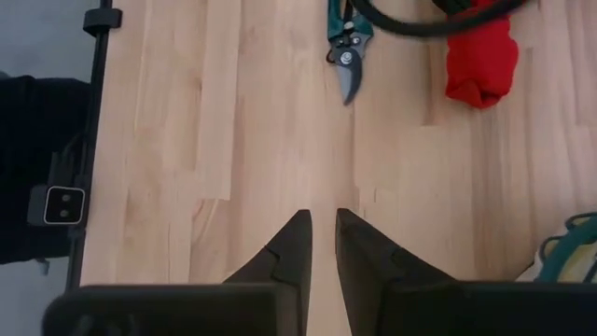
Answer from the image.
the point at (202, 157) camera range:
359 mm
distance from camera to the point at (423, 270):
63 mm
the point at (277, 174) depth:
336 mm
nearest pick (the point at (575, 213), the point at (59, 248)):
the point at (575, 213)
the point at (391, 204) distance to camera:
306 mm
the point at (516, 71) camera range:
297 mm
